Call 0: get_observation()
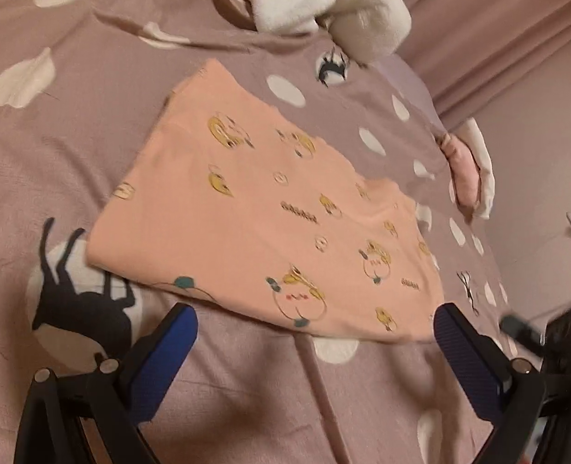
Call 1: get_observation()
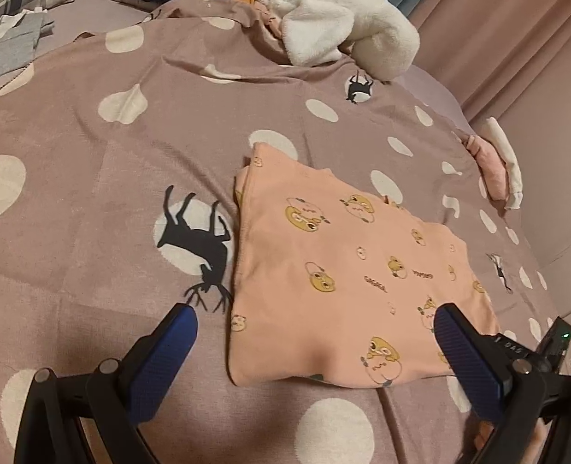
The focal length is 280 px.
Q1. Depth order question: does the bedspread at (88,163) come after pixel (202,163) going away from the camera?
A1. Nope.

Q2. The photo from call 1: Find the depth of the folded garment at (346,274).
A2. 24 cm.

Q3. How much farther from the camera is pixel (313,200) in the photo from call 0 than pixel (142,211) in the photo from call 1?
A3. 4 cm.

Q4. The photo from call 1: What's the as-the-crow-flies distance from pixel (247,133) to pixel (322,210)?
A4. 14 cm.

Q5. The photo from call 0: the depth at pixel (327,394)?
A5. 16 cm.

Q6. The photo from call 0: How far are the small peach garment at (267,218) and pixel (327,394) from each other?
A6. 13 cm.

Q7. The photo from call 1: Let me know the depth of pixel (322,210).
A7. 27 cm.

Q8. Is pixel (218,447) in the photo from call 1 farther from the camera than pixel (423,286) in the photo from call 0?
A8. Nope.

